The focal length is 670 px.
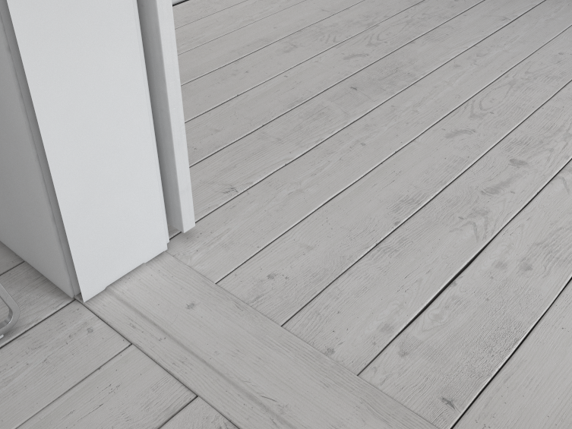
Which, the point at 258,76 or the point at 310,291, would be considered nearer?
the point at 310,291

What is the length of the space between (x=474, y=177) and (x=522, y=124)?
304 mm

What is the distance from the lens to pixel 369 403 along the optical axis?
1.10 metres

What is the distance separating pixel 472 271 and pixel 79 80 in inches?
32.6

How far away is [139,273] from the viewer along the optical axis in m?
1.34

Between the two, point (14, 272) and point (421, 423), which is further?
point (14, 272)

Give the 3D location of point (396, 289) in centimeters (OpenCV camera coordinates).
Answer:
(22, 15, 132)

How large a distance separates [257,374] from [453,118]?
1.02 meters

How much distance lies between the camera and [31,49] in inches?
38.7

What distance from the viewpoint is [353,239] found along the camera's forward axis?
144 centimetres

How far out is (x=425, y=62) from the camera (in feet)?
6.98

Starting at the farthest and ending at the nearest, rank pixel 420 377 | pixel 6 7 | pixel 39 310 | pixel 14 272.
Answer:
pixel 14 272
pixel 39 310
pixel 420 377
pixel 6 7

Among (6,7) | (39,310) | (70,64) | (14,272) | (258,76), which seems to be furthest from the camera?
(258,76)

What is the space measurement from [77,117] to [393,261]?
26.8 inches

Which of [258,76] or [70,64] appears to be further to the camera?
[258,76]

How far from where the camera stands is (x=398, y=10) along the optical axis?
2.49 metres

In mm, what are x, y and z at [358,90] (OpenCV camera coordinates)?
(213, -363, 1979)

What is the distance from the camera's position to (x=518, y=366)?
3.83 ft

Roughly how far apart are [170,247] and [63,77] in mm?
478

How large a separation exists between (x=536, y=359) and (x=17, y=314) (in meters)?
0.93

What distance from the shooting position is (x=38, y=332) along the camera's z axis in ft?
4.01

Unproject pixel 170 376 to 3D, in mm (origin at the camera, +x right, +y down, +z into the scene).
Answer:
(-197, 276, 1146)

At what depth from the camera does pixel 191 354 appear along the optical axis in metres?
1.18
